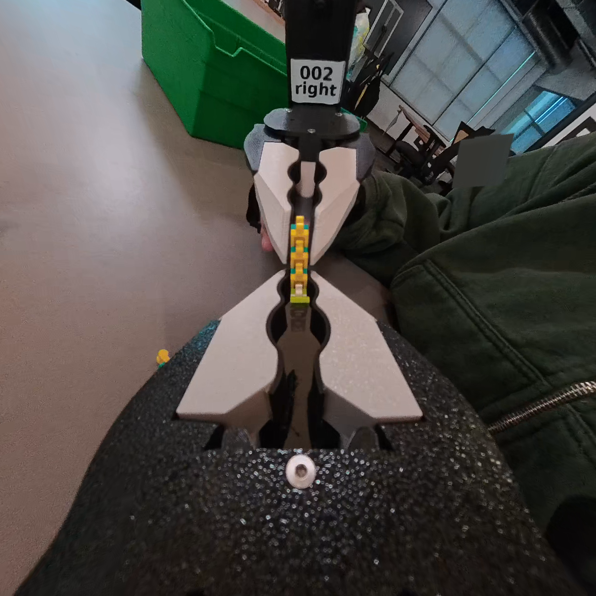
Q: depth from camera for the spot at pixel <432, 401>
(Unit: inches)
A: ~2.6 inches
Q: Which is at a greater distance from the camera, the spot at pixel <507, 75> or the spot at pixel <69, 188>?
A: the spot at pixel <507, 75>
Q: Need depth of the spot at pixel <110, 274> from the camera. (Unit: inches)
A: ~6.3 inches
